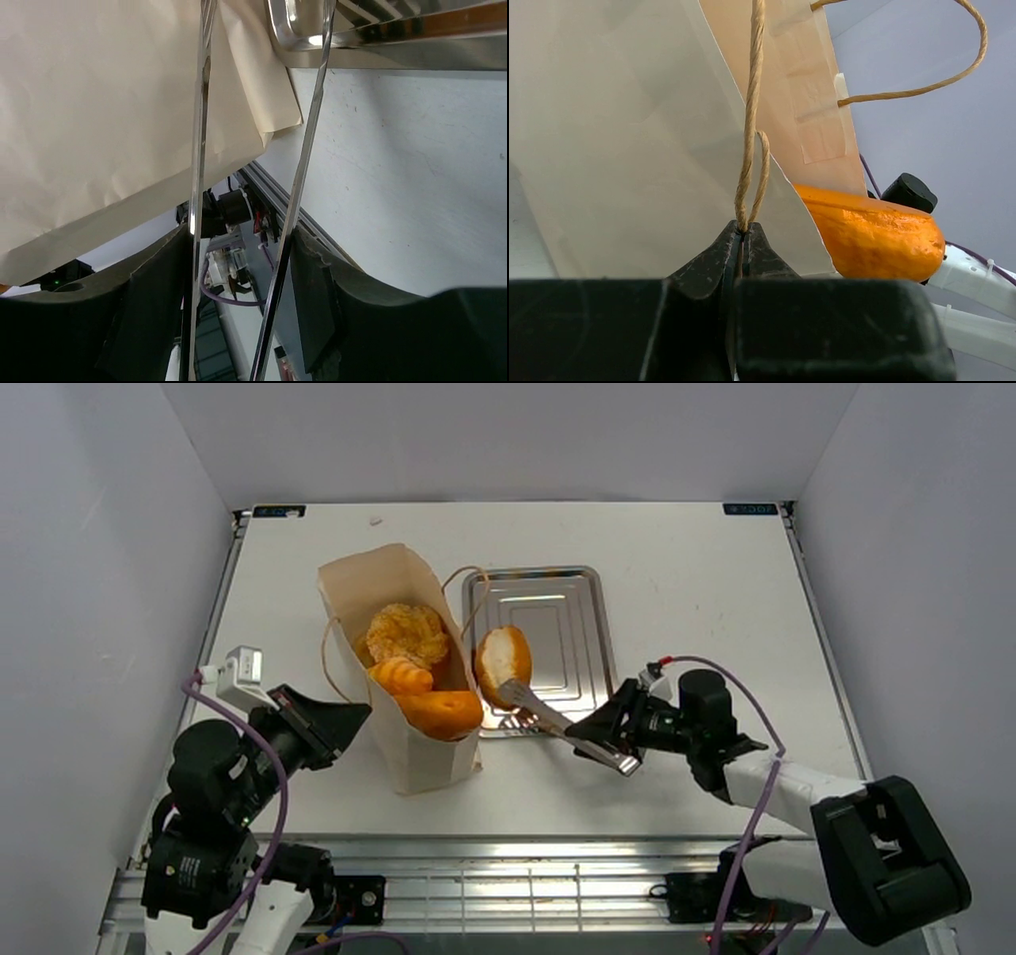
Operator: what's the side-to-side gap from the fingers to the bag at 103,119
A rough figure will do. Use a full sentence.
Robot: To line the gripper up with the bag at 103,119, it needs to move 112 millimeters left.
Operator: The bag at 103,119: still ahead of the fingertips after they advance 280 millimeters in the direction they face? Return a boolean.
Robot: false
